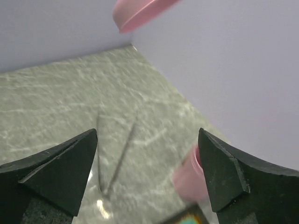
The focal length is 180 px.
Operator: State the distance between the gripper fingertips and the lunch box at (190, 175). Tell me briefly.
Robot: The lunch box at (190, 175) is located 12.2 inches from the end effector's fingertips.
